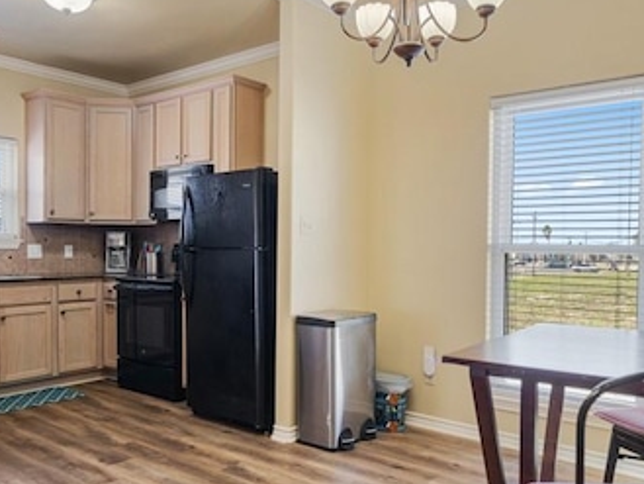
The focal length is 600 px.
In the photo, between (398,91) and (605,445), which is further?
(398,91)

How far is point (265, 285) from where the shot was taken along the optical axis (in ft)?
12.2

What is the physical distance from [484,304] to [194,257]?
1.90 m

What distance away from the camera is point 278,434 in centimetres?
363

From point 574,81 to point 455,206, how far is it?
96 centimetres

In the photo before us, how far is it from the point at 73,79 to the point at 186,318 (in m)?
2.69

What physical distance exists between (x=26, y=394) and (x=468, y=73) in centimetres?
399

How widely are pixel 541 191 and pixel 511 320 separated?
77 centimetres

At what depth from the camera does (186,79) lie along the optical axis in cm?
537

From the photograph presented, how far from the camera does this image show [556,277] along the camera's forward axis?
3.33 meters

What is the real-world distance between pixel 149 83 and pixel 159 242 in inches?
59.3

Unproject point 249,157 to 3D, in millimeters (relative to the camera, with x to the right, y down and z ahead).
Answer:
(-546, -634, 4576)

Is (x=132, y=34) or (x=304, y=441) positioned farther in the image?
(x=132, y=34)

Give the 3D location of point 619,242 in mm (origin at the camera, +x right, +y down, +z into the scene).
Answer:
(1564, 2, 3120)

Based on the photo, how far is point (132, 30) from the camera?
4.37 meters

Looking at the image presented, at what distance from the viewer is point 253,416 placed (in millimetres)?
3736

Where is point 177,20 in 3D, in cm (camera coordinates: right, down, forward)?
(-99, -152, 418)

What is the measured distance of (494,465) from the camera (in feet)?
4.94

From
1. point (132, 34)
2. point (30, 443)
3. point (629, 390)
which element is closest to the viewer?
point (629, 390)

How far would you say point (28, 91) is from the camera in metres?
5.11

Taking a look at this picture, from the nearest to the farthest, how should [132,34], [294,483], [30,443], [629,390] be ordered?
[629,390], [294,483], [30,443], [132,34]

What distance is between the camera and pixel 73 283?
16.2ft

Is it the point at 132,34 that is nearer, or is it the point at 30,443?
the point at 30,443
